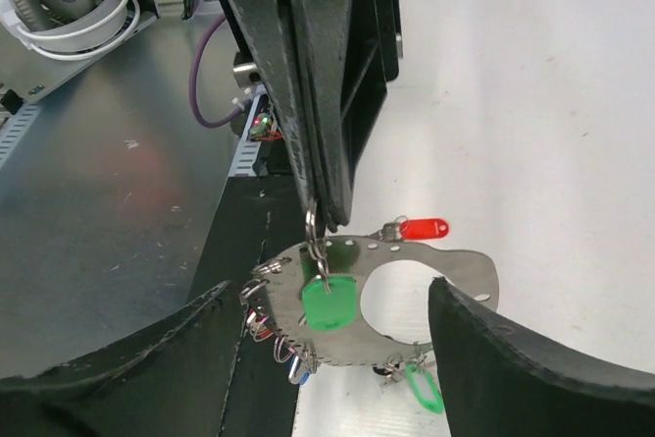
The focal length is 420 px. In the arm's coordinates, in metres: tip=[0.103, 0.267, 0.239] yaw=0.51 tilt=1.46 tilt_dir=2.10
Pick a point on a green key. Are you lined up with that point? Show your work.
Green key: at (328, 306)
Where the gripper would land if lowered vertically: (341, 315)
Gap right in the picture ≈ -0.005 m
Gap up in the picture ≈ 0.004 m
Picture right, in the arm's axes = (cos(yaw), sin(yaw)) = (cos(0.51), sin(0.51)) = (0.873, 0.488)
Picture up, in the arm's axes = (-sin(yaw), cos(yaw)) = (-0.488, 0.873)
Move = gap right × picture right + gap up × picture up = -0.005 × (0.873, 0.488) + 0.004 × (-0.488, 0.873) = (-0.006, 0.001) m
Goal = tip + move = (0.103, 0.267) + (-0.006, 0.001) = (0.097, 0.268) m
Distance to move = √((-0.006)² + 0.001²) = 0.006 m
Lined up (within 0.02 m)? 0.006 < 0.02, so yes
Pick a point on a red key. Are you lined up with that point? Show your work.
Red key: at (418, 230)
Where the gripper would land if lowered vertically: (341, 315)
Gap right in the picture ≈ 0.051 m
Gap up in the picture ≈ 0.169 m
Picture right, in the arm's axes = (cos(yaw), sin(yaw)) = (cos(0.51), sin(0.51)) = (0.873, 0.488)
Picture up, in the arm's axes = (-sin(yaw), cos(yaw)) = (-0.488, 0.873)
Move = gap right × picture right + gap up × picture up = 0.051 × (0.873, 0.488) + 0.169 × (-0.488, 0.873) = (-0.038, 0.172) m
Goal = tip + move = (0.103, 0.267) + (-0.038, 0.172) = (0.065, 0.439) m
Distance to move = √((-0.038)² + 0.172²) = 0.176 m
Lined up (within 0.02 m)? 0.176 ≥ 0.02, so no
